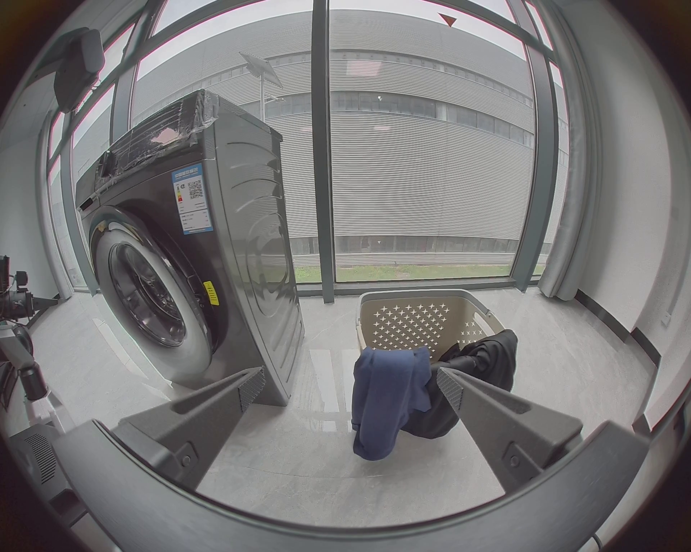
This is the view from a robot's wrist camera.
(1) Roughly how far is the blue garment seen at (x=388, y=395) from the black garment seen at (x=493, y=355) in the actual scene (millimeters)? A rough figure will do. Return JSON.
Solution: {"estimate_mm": 244}
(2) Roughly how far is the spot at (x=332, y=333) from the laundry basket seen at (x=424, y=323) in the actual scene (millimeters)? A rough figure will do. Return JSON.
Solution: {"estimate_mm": 453}
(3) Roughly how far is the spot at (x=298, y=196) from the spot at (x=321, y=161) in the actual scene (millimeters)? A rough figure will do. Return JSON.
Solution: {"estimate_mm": 257}
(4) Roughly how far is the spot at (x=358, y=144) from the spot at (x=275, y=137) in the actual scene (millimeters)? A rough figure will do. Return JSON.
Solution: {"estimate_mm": 550}
